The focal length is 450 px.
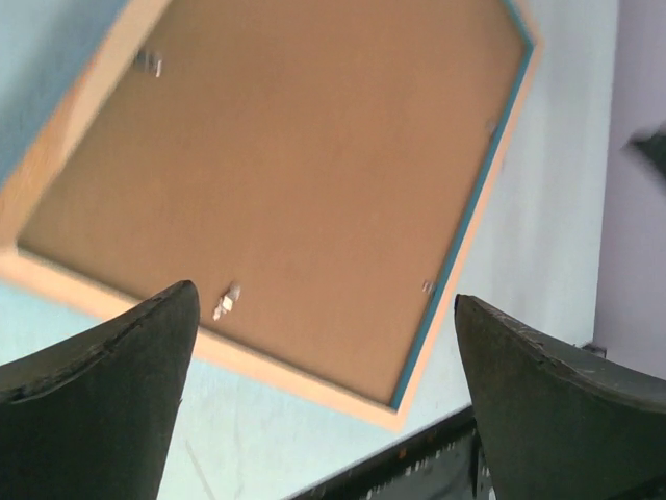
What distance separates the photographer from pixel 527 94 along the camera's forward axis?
1.699ft

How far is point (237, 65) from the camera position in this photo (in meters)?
0.275

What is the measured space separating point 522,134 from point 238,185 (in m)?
0.381

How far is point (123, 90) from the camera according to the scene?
0.769 feet

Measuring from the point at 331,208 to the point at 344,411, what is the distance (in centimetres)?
16.8

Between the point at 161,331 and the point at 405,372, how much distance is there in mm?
326

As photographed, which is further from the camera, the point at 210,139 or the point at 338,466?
the point at 338,466

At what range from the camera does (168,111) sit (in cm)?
25.0

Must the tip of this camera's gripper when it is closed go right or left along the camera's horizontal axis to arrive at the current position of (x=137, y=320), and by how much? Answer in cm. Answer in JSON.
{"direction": "left", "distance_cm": 4.7}

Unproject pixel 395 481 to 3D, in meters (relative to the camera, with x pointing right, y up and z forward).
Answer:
(0.060, -0.220, 0.423)

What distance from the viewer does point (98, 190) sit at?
23.2 centimetres

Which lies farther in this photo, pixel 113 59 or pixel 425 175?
pixel 425 175

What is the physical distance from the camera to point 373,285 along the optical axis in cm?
37.2

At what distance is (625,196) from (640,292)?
0.519 feet

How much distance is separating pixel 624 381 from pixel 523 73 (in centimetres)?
50.5

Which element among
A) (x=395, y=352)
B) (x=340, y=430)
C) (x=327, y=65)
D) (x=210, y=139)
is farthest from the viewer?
(x=395, y=352)

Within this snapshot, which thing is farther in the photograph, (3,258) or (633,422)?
(3,258)

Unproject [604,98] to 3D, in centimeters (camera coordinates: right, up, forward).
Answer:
(41.2, 23.0, 67.8)

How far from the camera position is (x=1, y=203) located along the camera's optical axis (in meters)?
0.198

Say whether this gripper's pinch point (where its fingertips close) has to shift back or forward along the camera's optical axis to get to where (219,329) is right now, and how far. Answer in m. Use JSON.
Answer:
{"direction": "forward", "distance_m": 0.133}

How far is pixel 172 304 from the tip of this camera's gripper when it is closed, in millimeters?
48

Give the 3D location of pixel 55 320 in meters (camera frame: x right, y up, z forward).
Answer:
(-0.141, -0.036, 0.224)

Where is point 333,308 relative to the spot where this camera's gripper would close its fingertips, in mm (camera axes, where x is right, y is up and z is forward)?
(3, -27, 195)

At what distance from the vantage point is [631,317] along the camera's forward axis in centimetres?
74.2

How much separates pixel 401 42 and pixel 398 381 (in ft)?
0.963

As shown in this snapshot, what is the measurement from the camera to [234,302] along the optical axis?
0.942 ft

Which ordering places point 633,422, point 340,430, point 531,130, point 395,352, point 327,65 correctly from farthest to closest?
point 531,130, point 395,352, point 340,430, point 327,65, point 633,422
